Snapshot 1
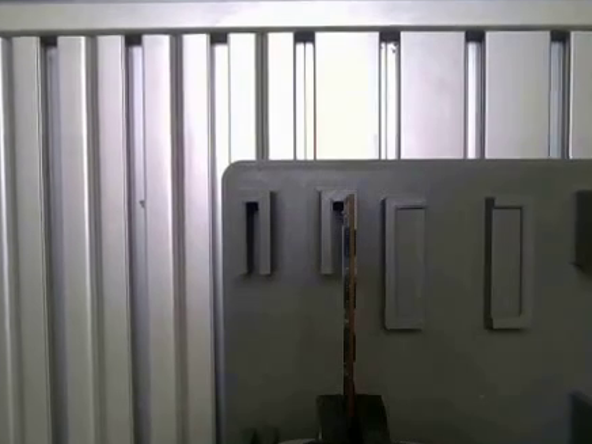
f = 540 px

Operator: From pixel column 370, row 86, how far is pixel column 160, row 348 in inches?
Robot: Looks like 6.2 inches.
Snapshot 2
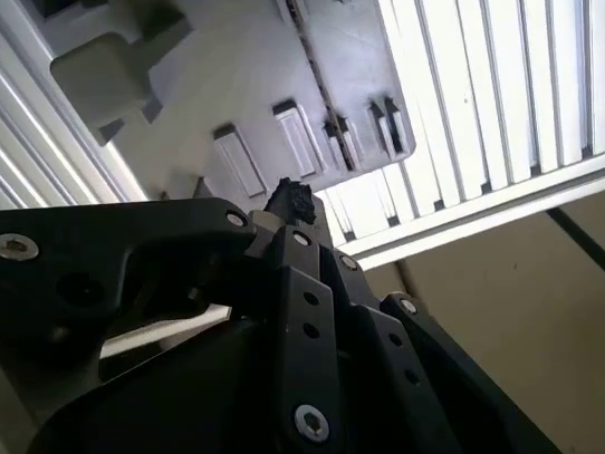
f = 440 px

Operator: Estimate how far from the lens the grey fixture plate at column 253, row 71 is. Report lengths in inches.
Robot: The grey fixture plate at column 253, row 71 sits about 11.7 inches away.
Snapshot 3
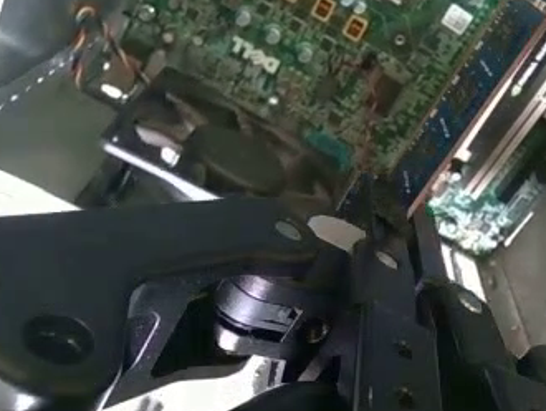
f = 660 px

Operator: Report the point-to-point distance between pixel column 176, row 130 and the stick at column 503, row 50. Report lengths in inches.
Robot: My estimate is 6.2 inches.
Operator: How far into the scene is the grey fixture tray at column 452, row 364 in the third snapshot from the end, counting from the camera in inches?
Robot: Close to 9.5 inches.
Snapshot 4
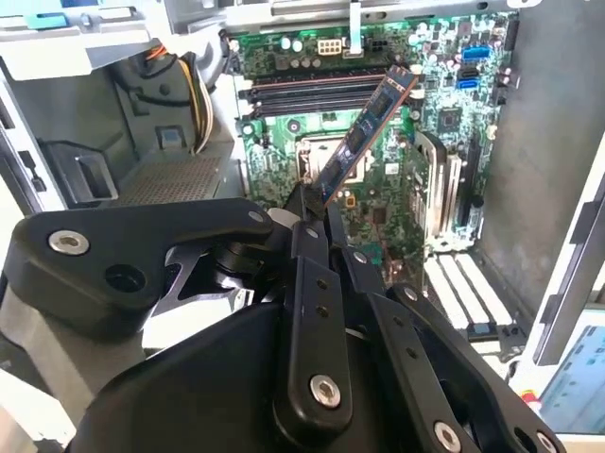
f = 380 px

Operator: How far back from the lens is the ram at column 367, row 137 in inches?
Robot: The depth is 5.7 inches.
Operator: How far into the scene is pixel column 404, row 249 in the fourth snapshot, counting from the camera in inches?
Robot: Depth: 16.5 inches.
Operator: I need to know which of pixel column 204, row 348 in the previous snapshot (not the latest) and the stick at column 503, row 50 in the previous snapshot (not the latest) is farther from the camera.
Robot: The stick at column 503, row 50 in the previous snapshot (not the latest), it's more distant.
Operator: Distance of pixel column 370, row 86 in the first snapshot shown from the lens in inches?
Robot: 9.8 inches from the camera.
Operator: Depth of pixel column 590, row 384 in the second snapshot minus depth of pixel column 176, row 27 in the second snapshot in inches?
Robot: Roughly 54.6 inches.
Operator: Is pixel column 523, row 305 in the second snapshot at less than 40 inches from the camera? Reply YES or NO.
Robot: NO
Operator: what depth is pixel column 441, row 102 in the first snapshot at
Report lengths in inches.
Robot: It's about 9.8 inches away.
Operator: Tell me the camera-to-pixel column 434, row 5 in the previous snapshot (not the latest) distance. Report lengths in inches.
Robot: It's 13.1 inches away.
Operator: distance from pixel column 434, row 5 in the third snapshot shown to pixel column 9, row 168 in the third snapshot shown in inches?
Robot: Roughly 8.5 inches in a straight line.
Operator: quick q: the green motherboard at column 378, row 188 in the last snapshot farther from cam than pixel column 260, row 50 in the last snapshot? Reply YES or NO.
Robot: YES
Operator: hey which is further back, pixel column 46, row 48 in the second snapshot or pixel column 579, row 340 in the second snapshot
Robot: Probably pixel column 579, row 340 in the second snapshot.
